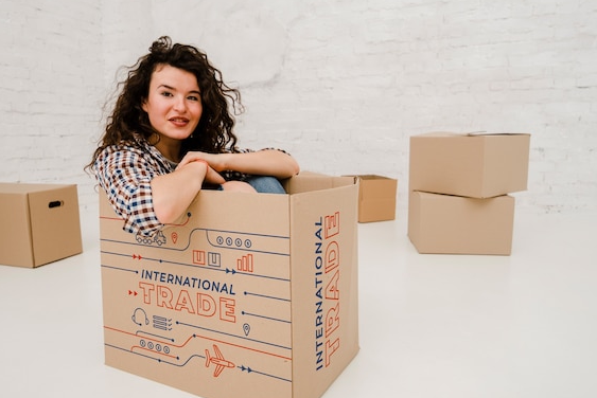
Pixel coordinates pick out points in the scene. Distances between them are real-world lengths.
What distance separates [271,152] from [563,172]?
2.58m

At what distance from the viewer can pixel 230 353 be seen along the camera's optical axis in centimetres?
91

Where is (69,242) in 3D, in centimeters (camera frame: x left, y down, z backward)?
(104, 20, -207)

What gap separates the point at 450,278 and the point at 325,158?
73.5 inches

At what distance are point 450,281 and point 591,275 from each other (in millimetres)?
545

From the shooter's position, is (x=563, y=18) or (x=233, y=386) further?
(x=563, y=18)

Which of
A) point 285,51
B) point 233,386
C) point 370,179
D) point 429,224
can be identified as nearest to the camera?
point 233,386

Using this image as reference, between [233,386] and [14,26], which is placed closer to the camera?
[233,386]

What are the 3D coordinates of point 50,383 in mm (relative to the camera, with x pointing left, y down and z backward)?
(559, 417, -1018)

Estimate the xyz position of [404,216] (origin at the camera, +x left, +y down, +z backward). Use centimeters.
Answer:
(-72, 12, -310)

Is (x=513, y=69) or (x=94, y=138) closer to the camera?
(x=513, y=69)

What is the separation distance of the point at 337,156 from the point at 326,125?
25 cm

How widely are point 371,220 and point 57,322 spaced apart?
1929mm

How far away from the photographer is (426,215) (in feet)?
6.78

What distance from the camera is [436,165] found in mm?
2113

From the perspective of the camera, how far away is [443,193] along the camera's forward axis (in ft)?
6.90

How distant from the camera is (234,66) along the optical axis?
3.61m

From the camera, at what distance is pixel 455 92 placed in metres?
3.13

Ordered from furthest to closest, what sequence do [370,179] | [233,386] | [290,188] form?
1. [370,179]
2. [290,188]
3. [233,386]

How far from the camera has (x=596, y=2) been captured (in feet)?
9.28

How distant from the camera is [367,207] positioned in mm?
2843

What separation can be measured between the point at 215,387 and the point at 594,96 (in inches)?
119

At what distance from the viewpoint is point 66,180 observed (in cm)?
348
